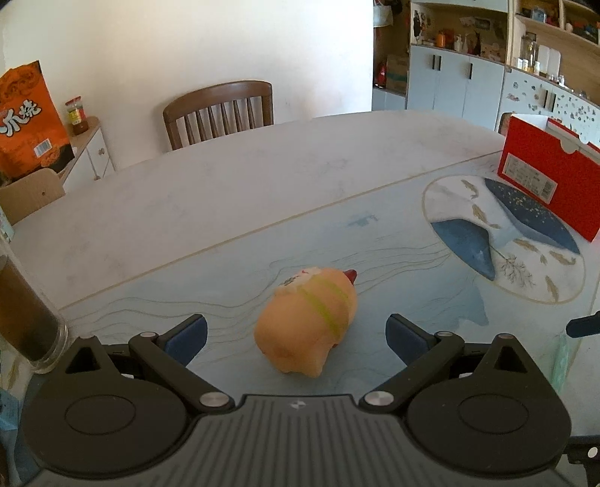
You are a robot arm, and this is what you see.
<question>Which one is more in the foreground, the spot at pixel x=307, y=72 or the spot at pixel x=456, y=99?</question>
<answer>Of the spot at pixel x=307, y=72 and the spot at pixel x=456, y=99, the one in front from the camera's view is the spot at pixel x=307, y=72.</answer>
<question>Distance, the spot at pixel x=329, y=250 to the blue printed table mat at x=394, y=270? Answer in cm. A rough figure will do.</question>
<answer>The vector from the spot at pixel x=329, y=250 to the blue printed table mat at x=394, y=270 has a length of 6 cm.</answer>
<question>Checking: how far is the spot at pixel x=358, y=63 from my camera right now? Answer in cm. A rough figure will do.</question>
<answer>From the viewpoint of this photo, the spot at pixel x=358, y=63 is 115 cm away.</answer>
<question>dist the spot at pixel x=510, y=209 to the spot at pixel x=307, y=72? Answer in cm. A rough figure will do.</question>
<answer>Measured point to point, the spot at pixel x=510, y=209 and the spot at pixel x=307, y=72 are 111 cm apart.</answer>
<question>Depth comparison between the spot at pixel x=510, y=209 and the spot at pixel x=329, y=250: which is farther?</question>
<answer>Comparing the spot at pixel x=329, y=250 and the spot at pixel x=510, y=209, the more distant object is the spot at pixel x=510, y=209.</answer>
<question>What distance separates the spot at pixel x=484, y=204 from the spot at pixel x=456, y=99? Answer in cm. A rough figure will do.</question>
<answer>The spot at pixel x=484, y=204 and the spot at pixel x=456, y=99 are 228 cm apart.</answer>
